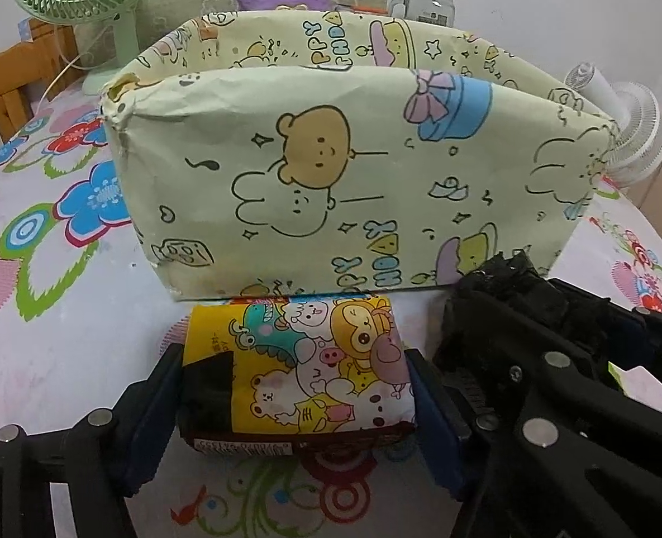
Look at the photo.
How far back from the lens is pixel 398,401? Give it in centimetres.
About 9.8 cm from the camera.
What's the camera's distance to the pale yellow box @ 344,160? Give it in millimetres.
Approximately 90 mm.
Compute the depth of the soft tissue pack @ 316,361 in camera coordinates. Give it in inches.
About 4.1 in from the camera.
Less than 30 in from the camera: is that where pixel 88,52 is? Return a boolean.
True
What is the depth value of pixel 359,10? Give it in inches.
I'd estimate 15.4 in.
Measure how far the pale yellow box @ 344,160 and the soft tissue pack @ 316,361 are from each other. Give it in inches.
2.4 in or so.
